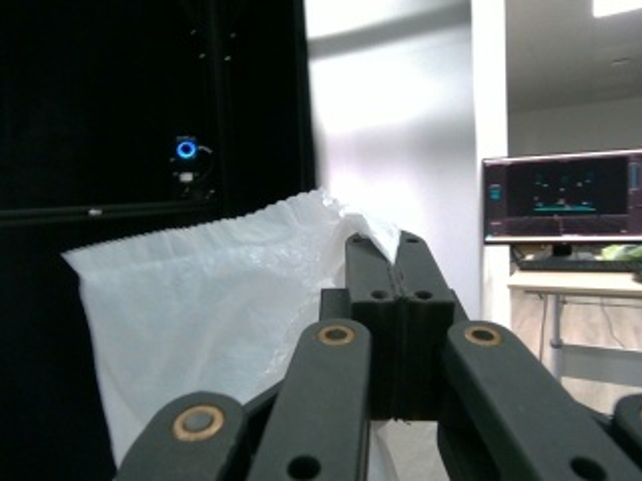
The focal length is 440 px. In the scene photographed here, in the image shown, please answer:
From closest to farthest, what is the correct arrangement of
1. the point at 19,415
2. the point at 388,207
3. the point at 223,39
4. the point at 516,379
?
the point at 516,379
the point at 19,415
the point at 223,39
the point at 388,207

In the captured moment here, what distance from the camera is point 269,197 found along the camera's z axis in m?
1.65

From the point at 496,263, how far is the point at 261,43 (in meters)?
1.36

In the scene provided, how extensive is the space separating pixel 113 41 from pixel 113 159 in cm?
35.0

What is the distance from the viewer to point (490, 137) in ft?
5.92

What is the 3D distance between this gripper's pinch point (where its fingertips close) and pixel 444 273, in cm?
178.1

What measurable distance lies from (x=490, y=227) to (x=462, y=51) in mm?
701

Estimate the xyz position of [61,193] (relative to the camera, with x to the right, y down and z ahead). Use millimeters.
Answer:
(-697, -127, 1204)

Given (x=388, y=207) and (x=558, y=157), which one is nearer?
(x=558, y=157)

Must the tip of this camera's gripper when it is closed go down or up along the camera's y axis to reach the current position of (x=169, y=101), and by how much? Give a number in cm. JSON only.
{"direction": "up", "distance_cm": 47.5}

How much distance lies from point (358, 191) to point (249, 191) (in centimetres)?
50.0

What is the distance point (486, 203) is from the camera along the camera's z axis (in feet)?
5.75

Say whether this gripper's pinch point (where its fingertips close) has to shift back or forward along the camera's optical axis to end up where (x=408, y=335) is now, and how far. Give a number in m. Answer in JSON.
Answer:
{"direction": "back", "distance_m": 0.031}

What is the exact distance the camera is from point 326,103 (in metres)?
1.91

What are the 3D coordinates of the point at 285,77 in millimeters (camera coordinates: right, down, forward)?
(-122, -583, 1559)

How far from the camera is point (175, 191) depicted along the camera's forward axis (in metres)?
1.51

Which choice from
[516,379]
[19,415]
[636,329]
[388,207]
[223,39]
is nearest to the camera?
[516,379]

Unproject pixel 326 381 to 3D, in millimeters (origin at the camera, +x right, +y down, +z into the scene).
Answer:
(1, 20, 62)

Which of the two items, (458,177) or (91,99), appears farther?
(458,177)

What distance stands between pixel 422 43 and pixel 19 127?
1.39 meters

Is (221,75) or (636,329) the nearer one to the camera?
(221,75)

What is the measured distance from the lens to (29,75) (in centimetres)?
114.7

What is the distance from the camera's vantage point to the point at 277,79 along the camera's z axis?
5.159 feet

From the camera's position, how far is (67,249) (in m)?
1.24

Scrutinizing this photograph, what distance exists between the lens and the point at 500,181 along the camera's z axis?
5.645 feet

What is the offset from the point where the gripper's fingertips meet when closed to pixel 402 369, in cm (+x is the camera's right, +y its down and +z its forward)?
(0.1, 1.6, -3.0)

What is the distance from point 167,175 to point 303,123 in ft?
1.66
